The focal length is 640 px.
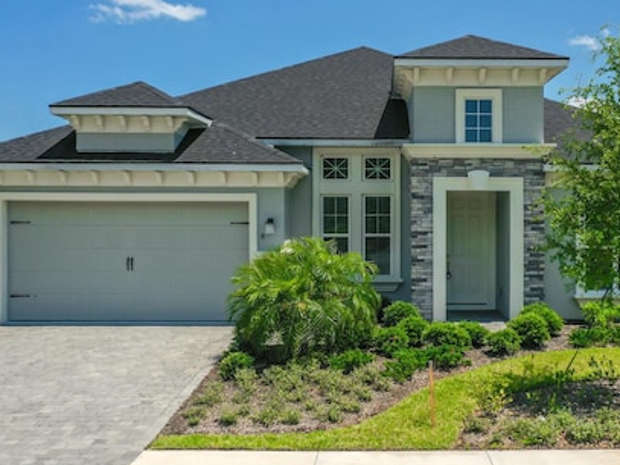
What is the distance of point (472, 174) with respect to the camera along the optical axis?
42.1 ft

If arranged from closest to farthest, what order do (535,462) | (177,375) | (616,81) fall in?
1. (535,462)
2. (616,81)
3. (177,375)

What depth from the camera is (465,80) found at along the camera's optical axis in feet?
42.6

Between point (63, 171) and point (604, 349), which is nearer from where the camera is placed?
point (604, 349)

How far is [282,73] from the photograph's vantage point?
18.7 metres

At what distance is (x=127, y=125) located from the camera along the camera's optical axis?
47.8 ft

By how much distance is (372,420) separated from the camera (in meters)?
7.88

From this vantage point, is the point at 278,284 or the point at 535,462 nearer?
the point at 535,462

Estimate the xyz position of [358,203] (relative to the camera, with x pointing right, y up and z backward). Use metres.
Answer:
(1.16, 0.68, -15.13)

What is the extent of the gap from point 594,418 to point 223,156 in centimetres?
908

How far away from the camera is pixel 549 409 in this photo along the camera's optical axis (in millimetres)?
7917

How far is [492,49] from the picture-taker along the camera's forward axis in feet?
42.9

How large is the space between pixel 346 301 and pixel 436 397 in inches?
108

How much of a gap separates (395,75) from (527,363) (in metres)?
7.36

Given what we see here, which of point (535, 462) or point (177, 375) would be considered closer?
point (535, 462)

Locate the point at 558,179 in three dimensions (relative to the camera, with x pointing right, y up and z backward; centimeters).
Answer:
(351, 76, -879)

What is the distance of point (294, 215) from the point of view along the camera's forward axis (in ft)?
49.9

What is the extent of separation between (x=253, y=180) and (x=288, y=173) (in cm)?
78

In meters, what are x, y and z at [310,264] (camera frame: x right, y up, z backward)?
(0.01, -0.54, -10.94)

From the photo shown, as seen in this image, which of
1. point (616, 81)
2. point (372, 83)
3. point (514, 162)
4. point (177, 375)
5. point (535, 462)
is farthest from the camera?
point (372, 83)

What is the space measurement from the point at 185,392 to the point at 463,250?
806cm

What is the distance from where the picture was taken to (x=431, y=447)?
22.9 feet

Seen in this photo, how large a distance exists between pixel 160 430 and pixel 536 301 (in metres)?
8.19
